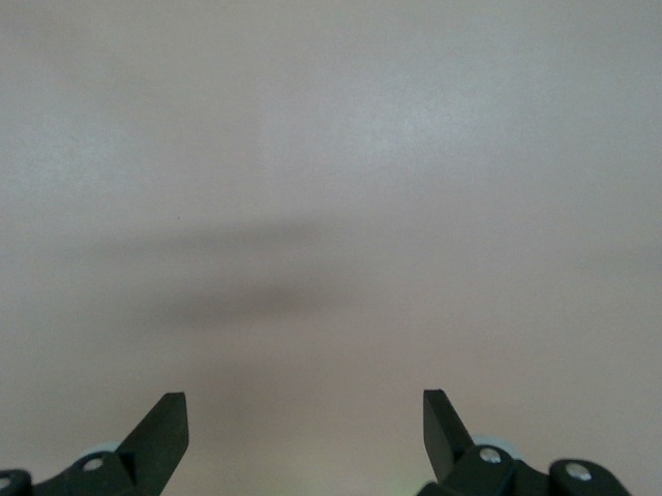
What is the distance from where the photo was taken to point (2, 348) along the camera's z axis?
2.005 ft

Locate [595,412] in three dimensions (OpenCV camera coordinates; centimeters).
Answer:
(40.5, 25.3, 61.4)

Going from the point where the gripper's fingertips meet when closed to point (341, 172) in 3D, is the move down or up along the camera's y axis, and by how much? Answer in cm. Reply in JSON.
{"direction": "up", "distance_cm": 16.7}

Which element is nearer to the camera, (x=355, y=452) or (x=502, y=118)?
(x=502, y=118)

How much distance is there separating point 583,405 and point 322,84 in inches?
24.30

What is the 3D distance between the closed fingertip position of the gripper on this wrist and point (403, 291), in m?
0.435

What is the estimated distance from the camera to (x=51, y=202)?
0.568 meters

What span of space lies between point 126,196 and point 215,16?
274 mm

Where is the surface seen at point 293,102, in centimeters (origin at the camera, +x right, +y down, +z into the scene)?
(-5.4, -19.8, 53.7)

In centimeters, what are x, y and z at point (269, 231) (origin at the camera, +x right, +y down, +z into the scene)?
(-9.1, -2.5, 57.1)

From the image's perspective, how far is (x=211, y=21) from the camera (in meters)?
0.520

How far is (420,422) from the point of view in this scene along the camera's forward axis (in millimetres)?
622

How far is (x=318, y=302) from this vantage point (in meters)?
0.589

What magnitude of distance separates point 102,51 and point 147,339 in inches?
16.15

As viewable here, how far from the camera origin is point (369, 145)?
545 mm

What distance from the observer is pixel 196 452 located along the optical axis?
640 mm

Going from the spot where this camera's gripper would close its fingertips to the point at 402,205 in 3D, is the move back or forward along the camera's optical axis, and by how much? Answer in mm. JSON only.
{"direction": "forward", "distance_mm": 396}

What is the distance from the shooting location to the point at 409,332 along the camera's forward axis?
0.595 meters

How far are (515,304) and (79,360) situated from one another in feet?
2.188

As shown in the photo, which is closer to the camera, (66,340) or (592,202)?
(592,202)

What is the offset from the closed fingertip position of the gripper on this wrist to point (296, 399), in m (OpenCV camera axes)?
(-0.047, 0.173, 0.456)

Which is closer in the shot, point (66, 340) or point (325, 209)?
point (325, 209)

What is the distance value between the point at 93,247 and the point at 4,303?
16.9 centimetres

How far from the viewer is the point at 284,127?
0.543m

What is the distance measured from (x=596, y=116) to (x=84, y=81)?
2.271ft
